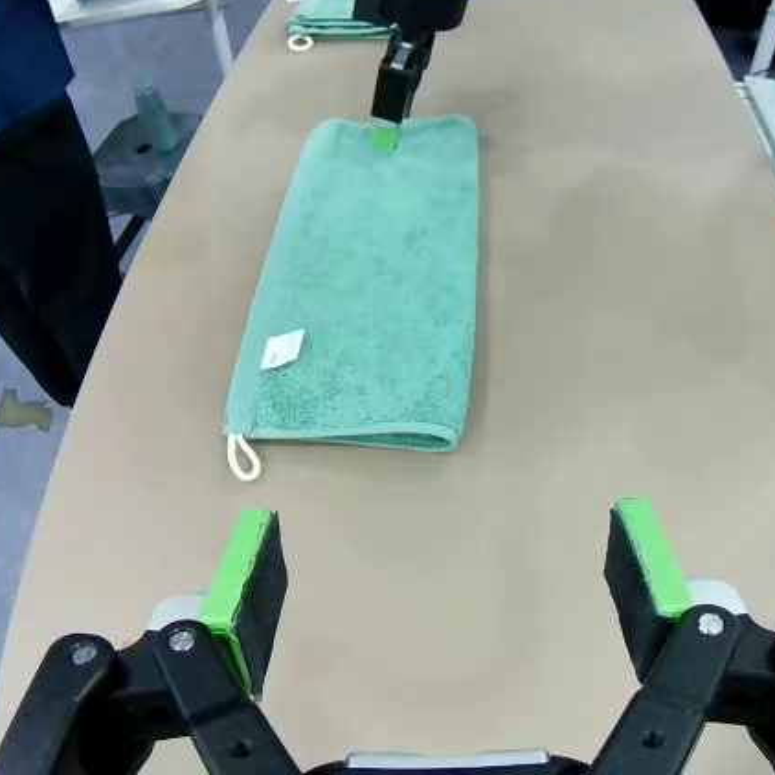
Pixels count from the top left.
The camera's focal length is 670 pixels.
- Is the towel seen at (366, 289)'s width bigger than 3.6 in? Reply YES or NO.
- YES
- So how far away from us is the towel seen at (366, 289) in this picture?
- The range from the camera to the towel seen at (366, 289) is 0.516 m.
